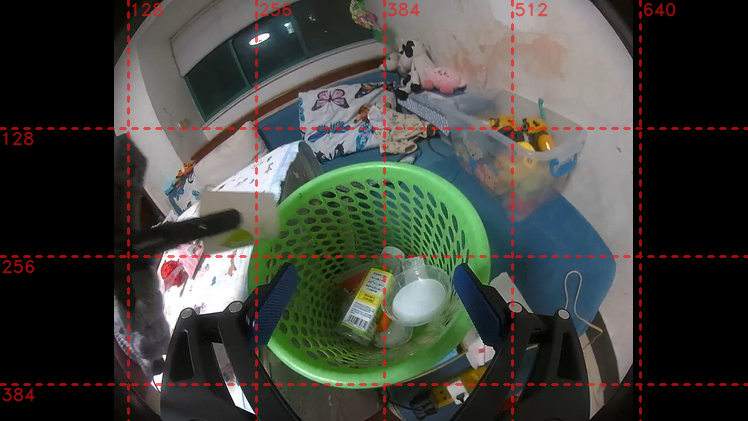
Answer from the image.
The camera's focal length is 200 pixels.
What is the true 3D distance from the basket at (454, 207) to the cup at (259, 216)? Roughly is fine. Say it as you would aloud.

Eight inches

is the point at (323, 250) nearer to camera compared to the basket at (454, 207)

No

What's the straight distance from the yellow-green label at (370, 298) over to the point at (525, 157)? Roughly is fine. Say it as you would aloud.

Eighteen inches

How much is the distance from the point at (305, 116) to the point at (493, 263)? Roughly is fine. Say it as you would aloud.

Forty-five inches

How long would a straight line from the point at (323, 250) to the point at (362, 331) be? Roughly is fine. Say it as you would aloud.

Six inches

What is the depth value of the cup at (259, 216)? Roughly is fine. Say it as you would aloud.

Seven inches

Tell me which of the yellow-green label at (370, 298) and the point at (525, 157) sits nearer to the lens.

The yellow-green label at (370, 298)

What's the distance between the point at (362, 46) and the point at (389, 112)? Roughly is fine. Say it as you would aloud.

Forty-four inches

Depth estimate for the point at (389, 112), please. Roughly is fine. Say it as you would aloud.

Thirty-nine inches

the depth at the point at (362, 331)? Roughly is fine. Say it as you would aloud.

Nine inches

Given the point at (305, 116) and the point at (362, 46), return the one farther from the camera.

The point at (362, 46)

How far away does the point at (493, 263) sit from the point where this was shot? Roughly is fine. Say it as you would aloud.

Sixteen inches

